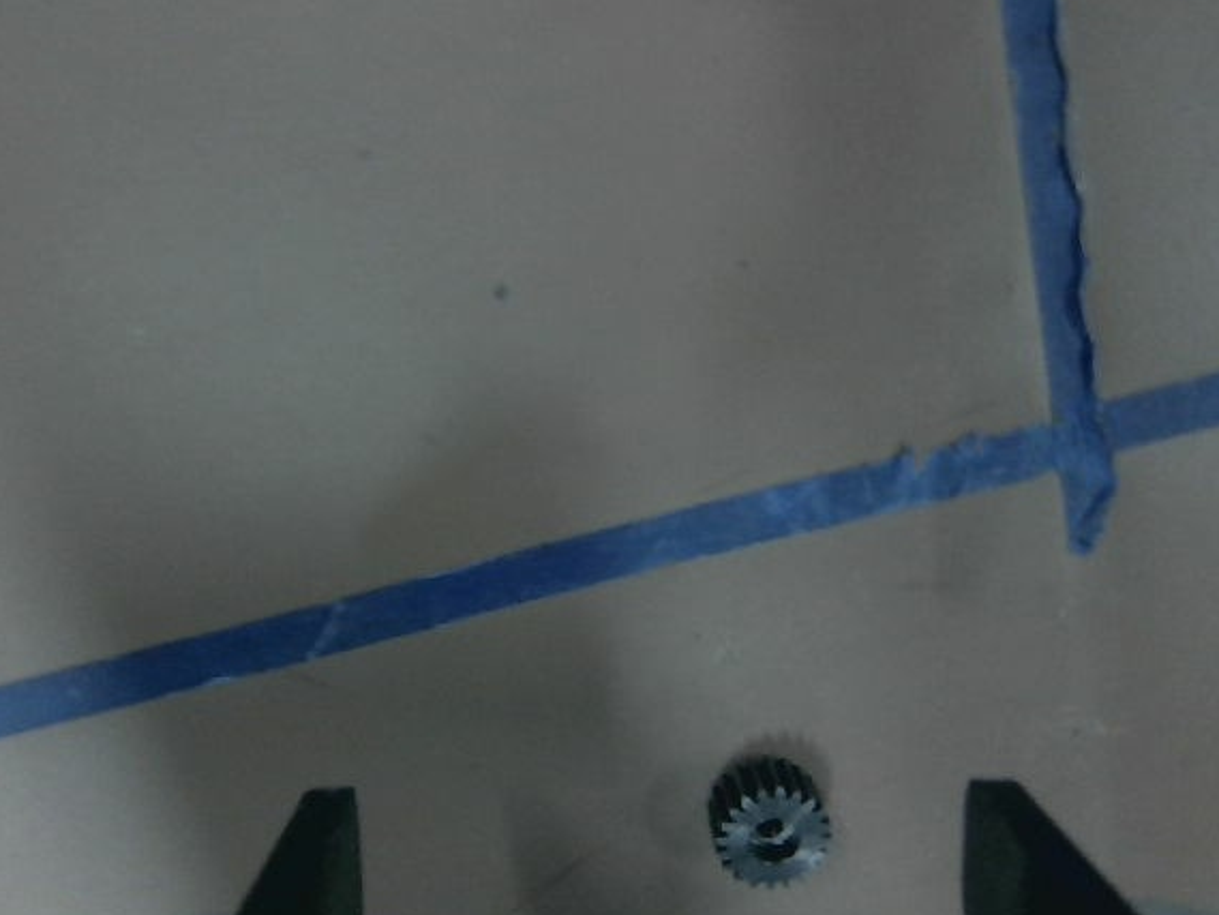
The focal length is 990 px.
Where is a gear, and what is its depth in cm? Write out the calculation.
Location: (770, 821)
Edges: (745, 762), (789, 880)
Size in pixels = √((789 − 745)² + (880 − 762)²) = 126 px
Real size ≈ 2.3 cm
Distance from the camera = focal length × real size / size in pixels = 990 × 2.3 / 126 = 18.1 cm
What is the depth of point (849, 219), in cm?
16.7
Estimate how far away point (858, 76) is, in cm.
16.2
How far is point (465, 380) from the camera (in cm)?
17.2
